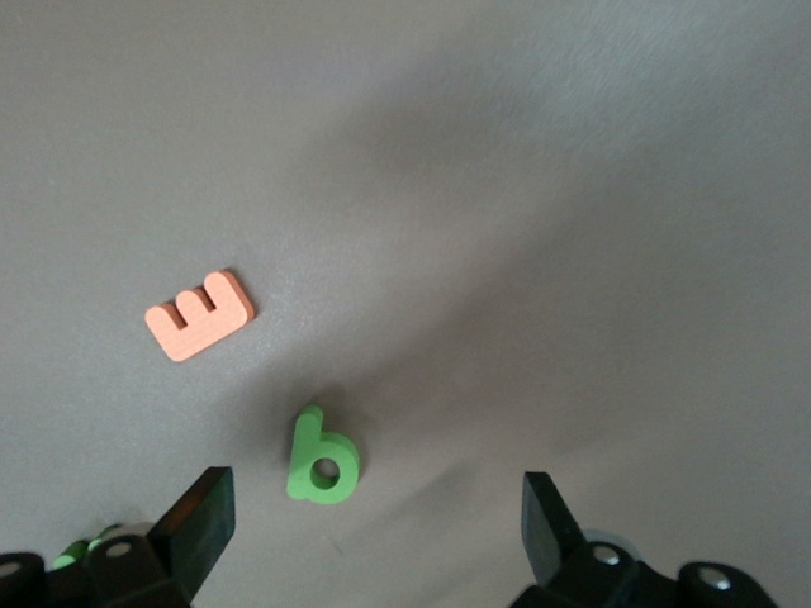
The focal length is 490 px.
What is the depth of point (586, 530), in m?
0.185
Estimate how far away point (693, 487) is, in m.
0.184
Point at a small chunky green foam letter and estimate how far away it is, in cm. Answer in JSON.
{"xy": [313, 446], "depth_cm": 17.1}
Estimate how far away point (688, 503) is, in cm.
18.5
